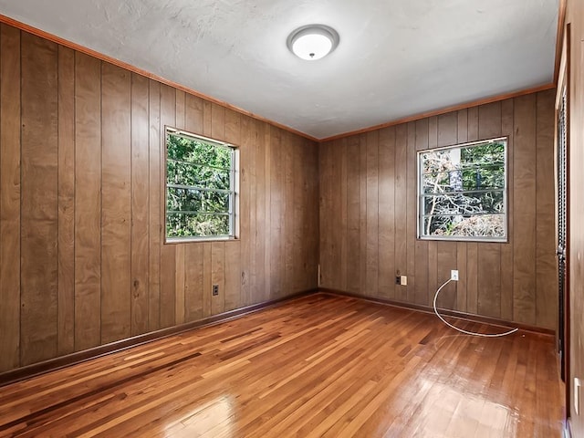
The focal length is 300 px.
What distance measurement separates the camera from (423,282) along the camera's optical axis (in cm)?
374

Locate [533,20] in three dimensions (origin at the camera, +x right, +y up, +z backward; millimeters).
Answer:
(1625, 1336, -2002)

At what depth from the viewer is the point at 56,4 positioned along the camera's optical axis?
189 centimetres

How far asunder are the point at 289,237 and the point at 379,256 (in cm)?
129

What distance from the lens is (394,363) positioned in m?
2.36

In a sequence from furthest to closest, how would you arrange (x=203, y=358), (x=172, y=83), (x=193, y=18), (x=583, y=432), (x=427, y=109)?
(x=427, y=109), (x=172, y=83), (x=203, y=358), (x=193, y=18), (x=583, y=432)

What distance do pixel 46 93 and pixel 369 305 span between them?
402cm

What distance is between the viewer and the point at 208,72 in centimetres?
273

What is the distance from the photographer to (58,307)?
226cm

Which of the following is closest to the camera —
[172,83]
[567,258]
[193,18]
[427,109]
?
[567,258]

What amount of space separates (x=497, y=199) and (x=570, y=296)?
80.1 inches

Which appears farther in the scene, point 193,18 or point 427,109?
point 427,109

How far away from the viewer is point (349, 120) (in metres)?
3.98

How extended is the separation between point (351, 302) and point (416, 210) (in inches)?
60.5

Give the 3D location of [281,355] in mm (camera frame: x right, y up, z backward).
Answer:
(-88, -1145, -2496)

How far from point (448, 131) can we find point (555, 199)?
1298 millimetres

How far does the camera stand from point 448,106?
3453 mm

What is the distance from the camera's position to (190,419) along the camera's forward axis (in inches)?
66.1

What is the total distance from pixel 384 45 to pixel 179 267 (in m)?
2.72

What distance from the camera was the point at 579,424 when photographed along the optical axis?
1.23m

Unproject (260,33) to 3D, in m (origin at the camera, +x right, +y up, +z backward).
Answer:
(-0.23, 1.35, -2.16)

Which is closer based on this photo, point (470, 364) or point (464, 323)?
point (470, 364)

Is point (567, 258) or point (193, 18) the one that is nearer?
point (567, 258)
